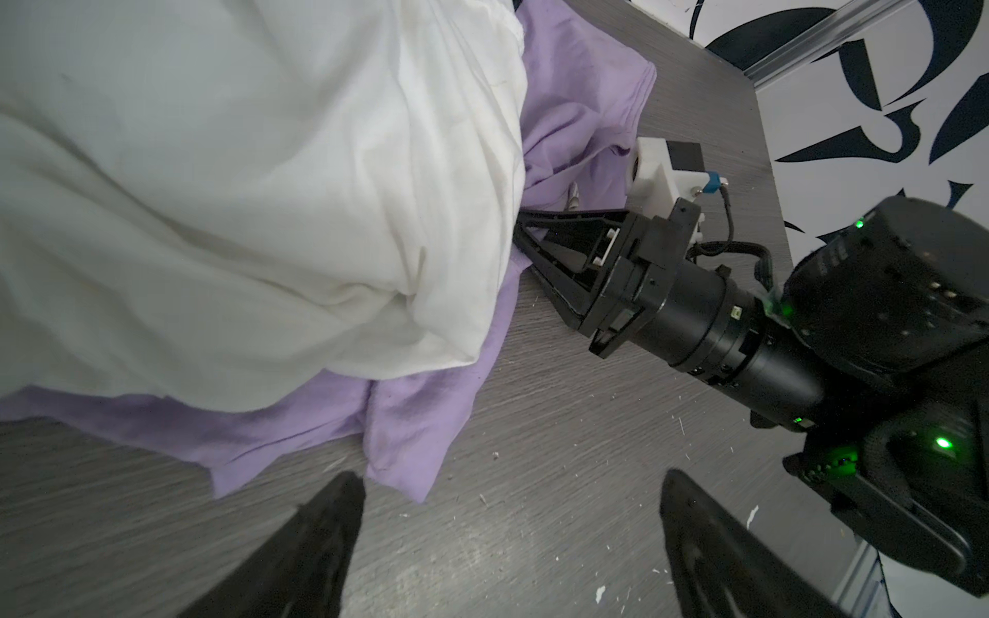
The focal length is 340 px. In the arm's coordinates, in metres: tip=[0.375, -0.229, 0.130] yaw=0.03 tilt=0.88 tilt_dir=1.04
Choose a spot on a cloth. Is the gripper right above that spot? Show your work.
Cloth: pixel (592, 80)
Going straight down, the gripper lands at: (400, 450)
Error right in the picture ≈ 0.137 m
Error up in the picture ≈ 0.259 m
Picture right, in the arm's axes = (cos(yaw), sin(yaw)) = (cos(0.03), sin(0.03)) = (1.000, 0.030)
Picture up, in the arm's axes = (-sin(yaw), cos(yaw)) = (-0.030, 1.000)
Move = error right × picture right + error up × picture up = 0.137 × (1.000, 0.030) + 0.259 × (-0.030, 1.000) = (0.129, 0.263) m
Target = tip + move = (0.375, -0.229) + (0.129, 0.263) = (0.504, 0.034) m
Distance to move = √(0.129² + 0.263²) = 0.293 m
Lined up (within 0.02 m)? 0.293 ≥ 0.02, so no
